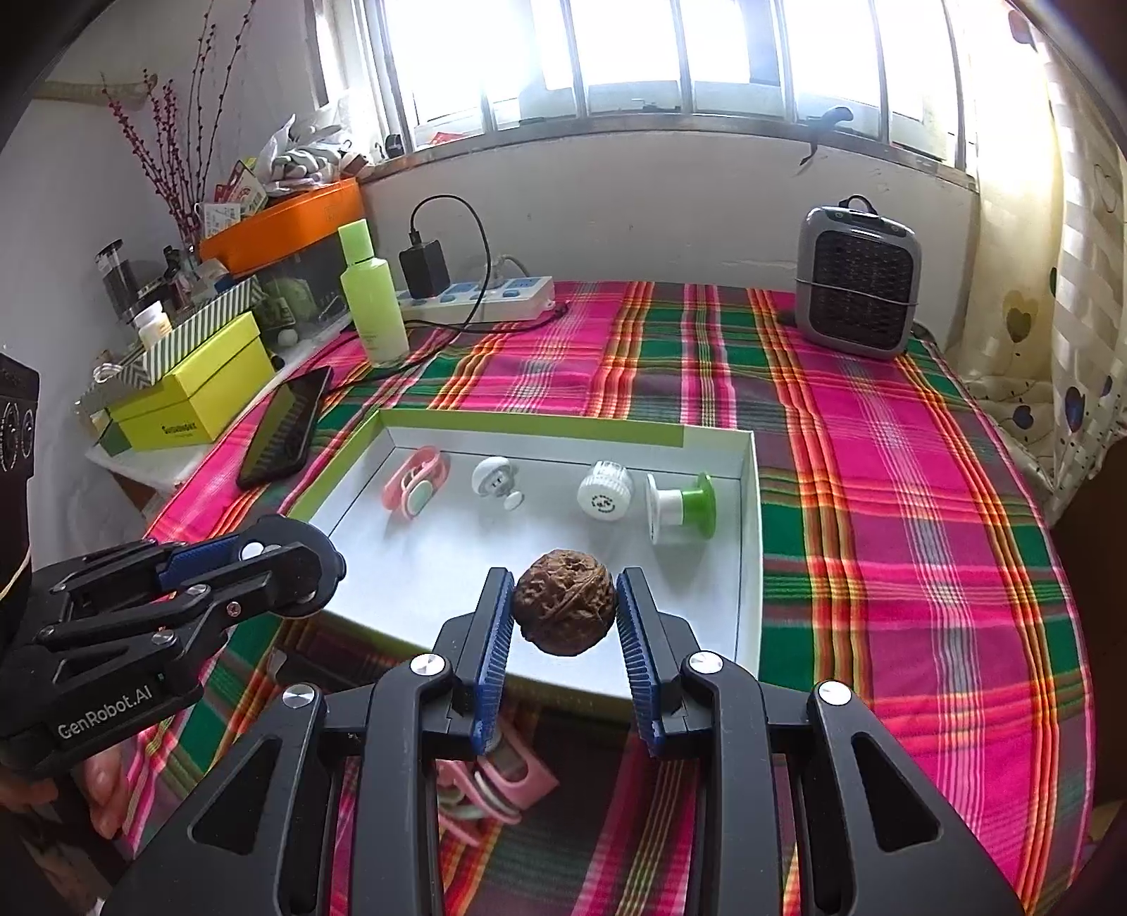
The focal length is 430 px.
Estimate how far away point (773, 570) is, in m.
0.19
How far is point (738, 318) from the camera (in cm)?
39.8
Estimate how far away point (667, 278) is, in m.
0.56
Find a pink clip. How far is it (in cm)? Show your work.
Location: (424, 472)
Edge pixels: (392, 511), (440, 452)
Apparent span = √((440 - 392)² + (511 - 452)²) = 76 px
Real span ≈ 4.7 cm
Distance = focal length · real span / apparent span = 430 · 4.7 / 76 = 26.6 cm
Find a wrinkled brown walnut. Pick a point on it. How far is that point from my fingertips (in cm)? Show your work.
Where the fingertips would meet: at (563, 592), depth ≈ 12.9 cm
Wrinkled brown walnut: at (565, 599), depth ≈ 10.9 cm
Forward = object depth - fingertip depth = 10.9 - 12.9 = -2.0 cm
Right of the fingertips ≈ 0.0 cm
Down from the fingertips ≈ -0.4 cm
Straight-line distance = √(forward² + right² + down²) = √((-2.0)² + 0.0² + (-0.4)²) = 2.0 cm
